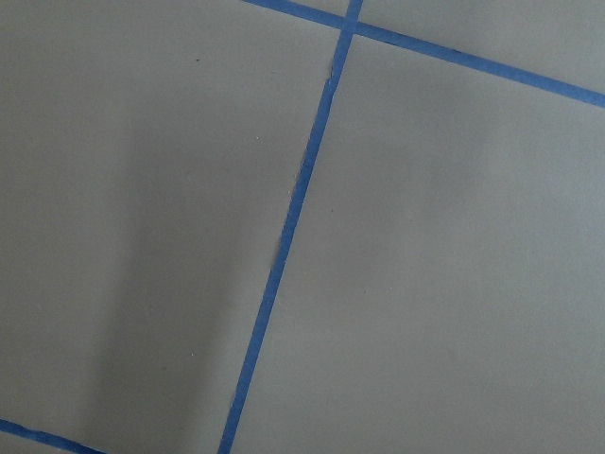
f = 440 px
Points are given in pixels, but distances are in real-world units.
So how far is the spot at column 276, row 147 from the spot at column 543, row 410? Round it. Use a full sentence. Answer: Going straight from the spot at column 276, row 147 to the spot at column 543, row 410 covers 31 cm.
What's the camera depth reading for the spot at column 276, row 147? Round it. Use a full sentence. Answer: In camera coordinates, the spot at column 276, row 147 has a depth of 36 cm.
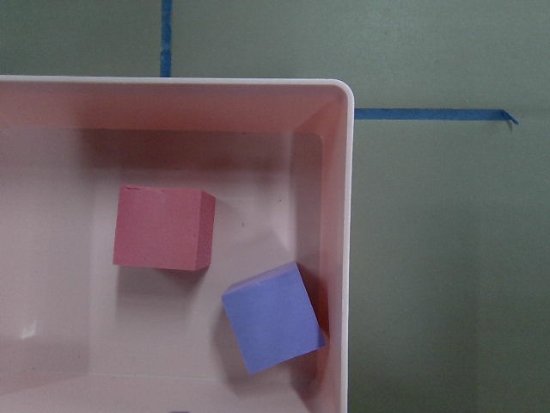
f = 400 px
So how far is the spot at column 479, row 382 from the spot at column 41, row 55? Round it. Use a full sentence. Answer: Going straight from the spot at column 479, row 382 to the spot at column 41, row 55 covers 50 cm.
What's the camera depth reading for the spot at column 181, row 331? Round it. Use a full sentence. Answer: In camera coordinates, the spot at column 181, row 331 has a depth of 35 cm.
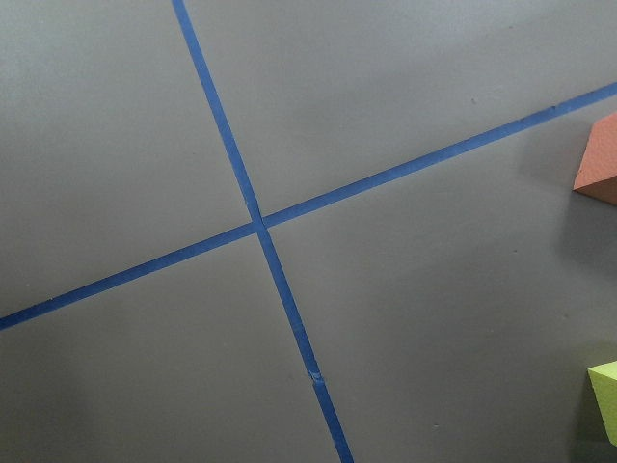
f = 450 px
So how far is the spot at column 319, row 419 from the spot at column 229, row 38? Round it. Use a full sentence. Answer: Going straight from the spot at column 319, row 419 to the spot at column 229, row 38 covers 33 cm.
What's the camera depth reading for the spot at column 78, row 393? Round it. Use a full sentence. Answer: In camera coordinates, the spot at column 78, row 393 has a depth of 38 cm.
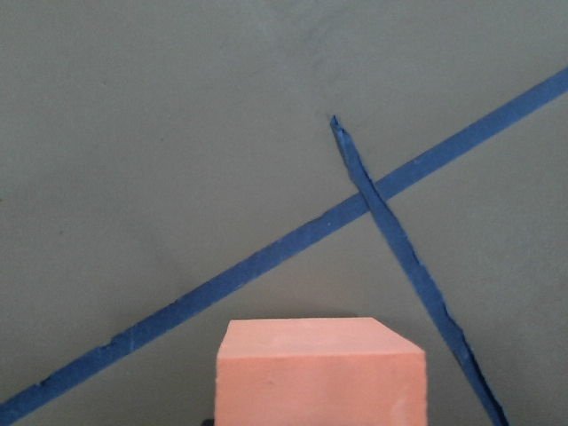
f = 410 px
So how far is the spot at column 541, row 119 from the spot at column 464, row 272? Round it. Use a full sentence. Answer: Going straight from the spot at column 541, row 119 to the spot at column 464, row 272 covers 8 cm.
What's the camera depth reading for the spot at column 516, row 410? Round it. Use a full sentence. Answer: In camera coordinates, the spot at column 516, row 410 has a depth of 19 cm.
